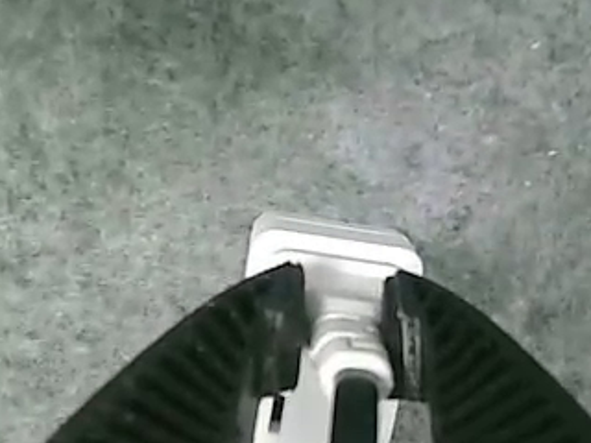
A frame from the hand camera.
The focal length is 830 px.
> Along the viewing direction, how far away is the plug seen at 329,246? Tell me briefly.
It's about 13.3 cm away.
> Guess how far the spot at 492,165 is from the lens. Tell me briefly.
12.8 cm.
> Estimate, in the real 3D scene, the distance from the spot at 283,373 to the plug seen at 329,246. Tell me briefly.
Looks like 2.5 cm.
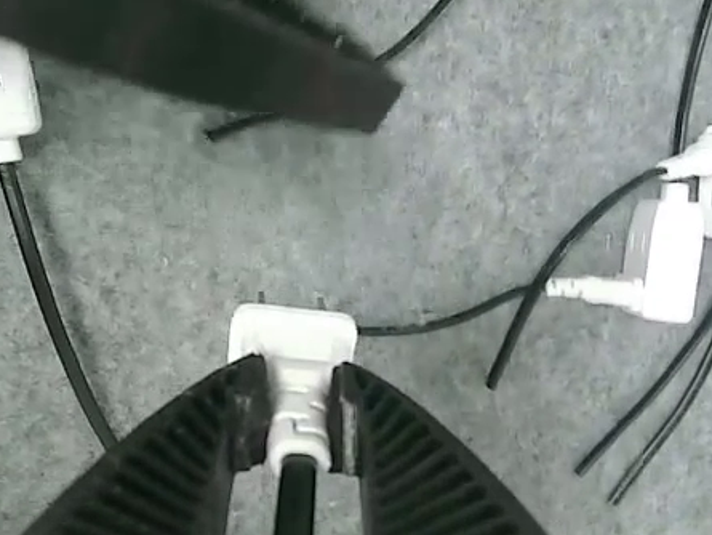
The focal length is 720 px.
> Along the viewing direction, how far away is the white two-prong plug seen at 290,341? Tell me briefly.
It's about 14.8 cm away.
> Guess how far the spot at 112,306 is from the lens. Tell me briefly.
26.1 cm.
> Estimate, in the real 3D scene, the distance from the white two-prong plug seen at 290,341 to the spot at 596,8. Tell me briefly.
Looks like 21.2 cm.
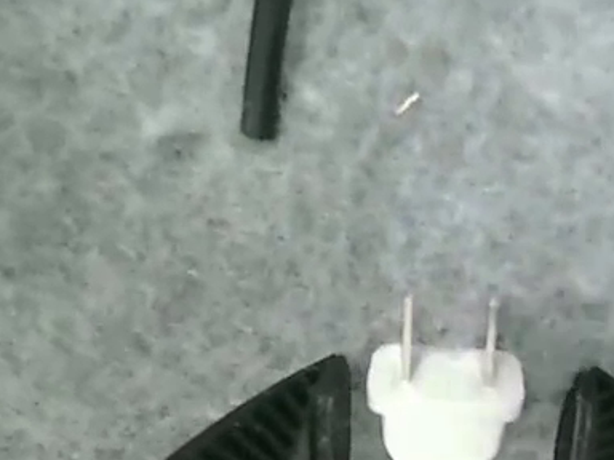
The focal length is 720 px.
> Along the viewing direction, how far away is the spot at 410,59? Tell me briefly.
It's about 10.5 cm away.
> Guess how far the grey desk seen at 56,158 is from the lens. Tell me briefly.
12.3 cm.
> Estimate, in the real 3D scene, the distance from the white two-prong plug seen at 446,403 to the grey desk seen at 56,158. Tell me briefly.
Looks like 7.5 cm.
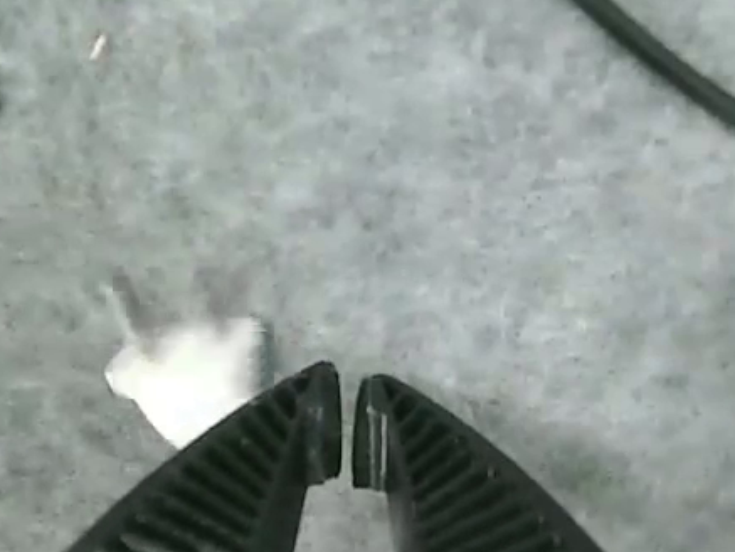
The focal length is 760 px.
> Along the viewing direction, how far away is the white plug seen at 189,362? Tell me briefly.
It's about 14.0 cm away.
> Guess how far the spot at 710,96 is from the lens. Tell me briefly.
10.4 cm.
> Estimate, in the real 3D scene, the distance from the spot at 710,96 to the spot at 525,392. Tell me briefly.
Looks like 5.7 cm.
